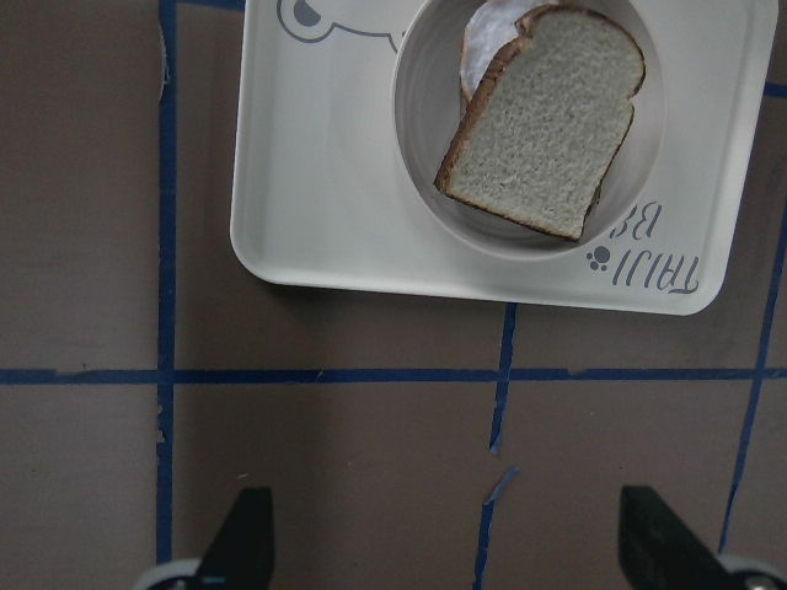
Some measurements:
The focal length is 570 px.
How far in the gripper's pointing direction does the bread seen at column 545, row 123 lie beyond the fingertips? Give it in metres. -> 0.172 metres
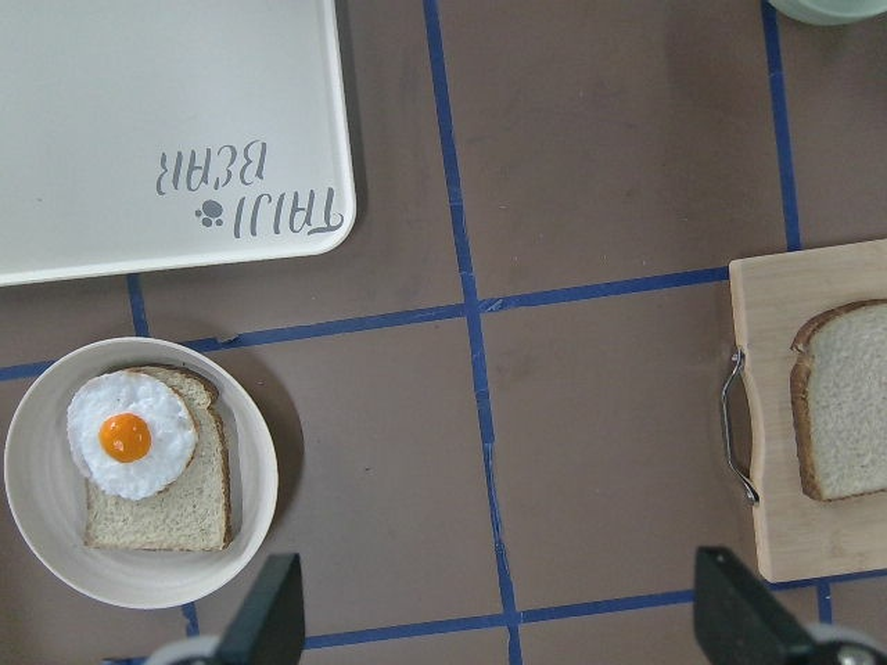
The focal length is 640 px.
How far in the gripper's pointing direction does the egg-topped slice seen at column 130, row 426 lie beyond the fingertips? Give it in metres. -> 0.288 metres
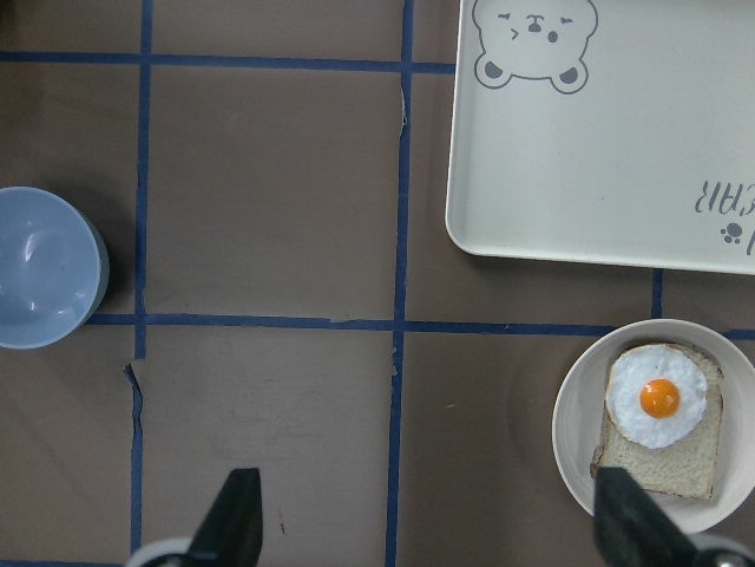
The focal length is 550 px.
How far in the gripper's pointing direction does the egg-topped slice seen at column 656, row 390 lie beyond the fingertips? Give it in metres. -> 0.313 metres
